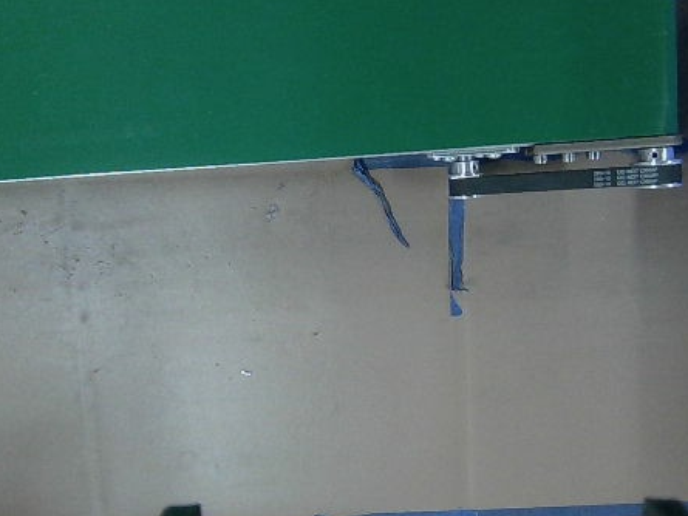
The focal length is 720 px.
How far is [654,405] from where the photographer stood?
1.524ft

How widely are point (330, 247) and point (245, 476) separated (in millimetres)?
165

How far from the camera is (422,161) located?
452 mm

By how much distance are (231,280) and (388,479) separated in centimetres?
16.9

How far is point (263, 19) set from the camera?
0.379m

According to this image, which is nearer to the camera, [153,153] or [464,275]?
[153,153]

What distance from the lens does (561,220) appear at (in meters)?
0.453

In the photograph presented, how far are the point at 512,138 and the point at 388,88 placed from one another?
7.0cm

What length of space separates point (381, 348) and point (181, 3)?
0.239 metres

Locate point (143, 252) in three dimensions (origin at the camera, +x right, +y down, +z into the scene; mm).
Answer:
(-130, -3, 469)

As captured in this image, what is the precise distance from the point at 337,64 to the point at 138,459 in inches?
11.54

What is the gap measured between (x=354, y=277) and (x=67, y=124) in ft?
0.628

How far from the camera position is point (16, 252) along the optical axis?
18.62 inches

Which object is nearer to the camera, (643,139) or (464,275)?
(643,139)

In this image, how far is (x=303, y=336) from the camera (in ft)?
1.544

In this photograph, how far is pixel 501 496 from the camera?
0.477 m

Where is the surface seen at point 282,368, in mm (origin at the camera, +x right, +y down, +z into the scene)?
(-41, 73, 474)

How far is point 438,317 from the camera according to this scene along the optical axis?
465mm

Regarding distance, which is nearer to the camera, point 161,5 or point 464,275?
point 161,5

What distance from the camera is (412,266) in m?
0.462

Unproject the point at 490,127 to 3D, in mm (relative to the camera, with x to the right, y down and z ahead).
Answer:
(78, -69, 378)
